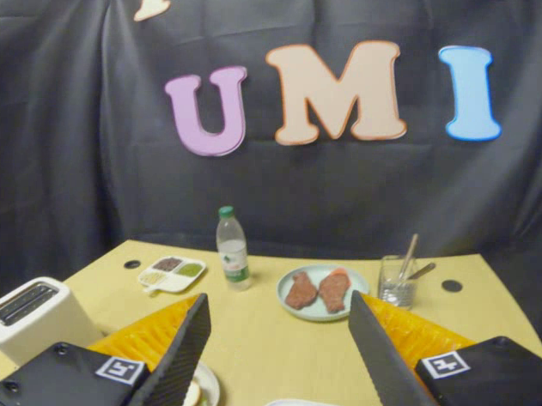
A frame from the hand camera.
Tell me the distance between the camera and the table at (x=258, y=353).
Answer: 45.2 cm
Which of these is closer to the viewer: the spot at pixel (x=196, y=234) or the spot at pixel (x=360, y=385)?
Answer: The spot at pixel (x=360, y=385)
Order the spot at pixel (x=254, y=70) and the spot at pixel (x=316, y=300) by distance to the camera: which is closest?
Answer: The spot at pixel (x=316, y=300)
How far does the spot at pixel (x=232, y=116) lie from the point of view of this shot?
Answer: 81.7 cm
